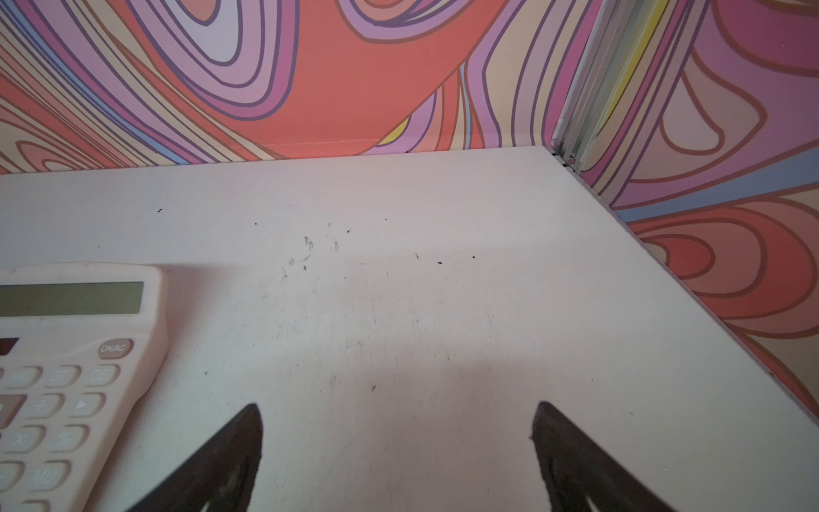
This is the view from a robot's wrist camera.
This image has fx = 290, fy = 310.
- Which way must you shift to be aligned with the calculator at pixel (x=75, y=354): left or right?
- Left.
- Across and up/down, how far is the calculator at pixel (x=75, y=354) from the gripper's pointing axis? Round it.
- Left by 18 cm / down by 3 cm.
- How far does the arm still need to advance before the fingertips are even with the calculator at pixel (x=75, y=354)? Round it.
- 6 cm.
